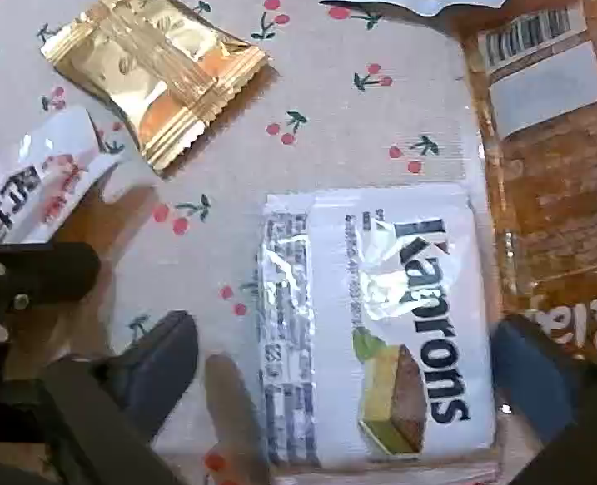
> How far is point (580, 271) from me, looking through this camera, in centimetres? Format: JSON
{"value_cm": 14.2}
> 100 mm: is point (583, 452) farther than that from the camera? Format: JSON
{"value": false}
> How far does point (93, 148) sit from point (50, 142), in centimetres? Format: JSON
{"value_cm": 1.8}
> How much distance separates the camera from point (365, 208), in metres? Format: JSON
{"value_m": 0.158}
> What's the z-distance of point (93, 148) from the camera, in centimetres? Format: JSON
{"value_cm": 19.5}
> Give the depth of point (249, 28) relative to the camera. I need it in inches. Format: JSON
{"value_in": 8.3}
